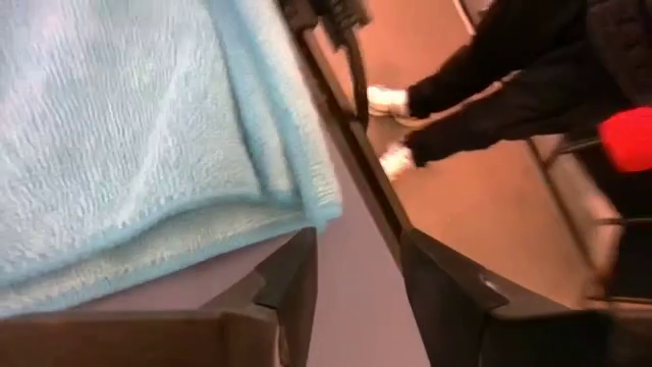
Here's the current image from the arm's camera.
Input: Sideways adjustment for the towel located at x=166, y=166 in inches?
Output: 2.9 inches left, roughly.
Input: How far does the arm still need to advance before the fingertips are even with the towel in inches?
Output: It's 1.0 inches.
Input: In the camera's picture, would you move the gripper up or down to point at the towel?
Output: Up, in its own frame.
